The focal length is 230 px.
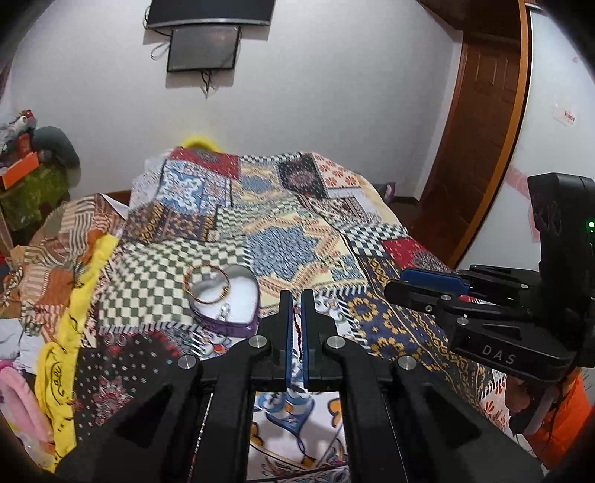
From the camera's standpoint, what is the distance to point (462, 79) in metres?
1.27

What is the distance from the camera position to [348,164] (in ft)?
5.61

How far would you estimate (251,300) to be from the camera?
28.0 centimetres

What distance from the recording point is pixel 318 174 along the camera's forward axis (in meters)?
0.79

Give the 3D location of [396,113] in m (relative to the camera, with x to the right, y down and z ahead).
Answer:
(0.802, -1.026, 1.528)

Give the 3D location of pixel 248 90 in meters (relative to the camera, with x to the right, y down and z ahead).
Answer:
(-0.300, -0.899, 1.141)

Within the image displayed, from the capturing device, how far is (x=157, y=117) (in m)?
1.03

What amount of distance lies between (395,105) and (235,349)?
6.419 ft

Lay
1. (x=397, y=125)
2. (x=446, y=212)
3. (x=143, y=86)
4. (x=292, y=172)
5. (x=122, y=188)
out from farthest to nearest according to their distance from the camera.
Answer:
1. (x=446, y=212)
2. (x=397, y=125)
3. (x=122, y=188)
4. (x=143, y=86)
5. (x=292, y=172)

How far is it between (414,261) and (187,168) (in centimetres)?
61.2

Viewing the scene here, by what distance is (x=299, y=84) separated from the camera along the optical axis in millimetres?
1211

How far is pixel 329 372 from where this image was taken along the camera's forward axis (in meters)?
0.07

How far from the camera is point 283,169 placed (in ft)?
2.68

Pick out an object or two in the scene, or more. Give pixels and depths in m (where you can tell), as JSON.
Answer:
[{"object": "thin red thread", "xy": [296, 327]}, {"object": "gold-and-red bangle", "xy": [207, 284]}, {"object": "purple heart-shaped tin", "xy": [243, 303], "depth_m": 0.277}]

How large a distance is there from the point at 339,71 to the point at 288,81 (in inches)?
14.61

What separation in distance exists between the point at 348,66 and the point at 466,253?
1.43 metres

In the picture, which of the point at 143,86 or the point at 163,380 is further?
the point at 143,86

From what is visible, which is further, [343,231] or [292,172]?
[292,172]
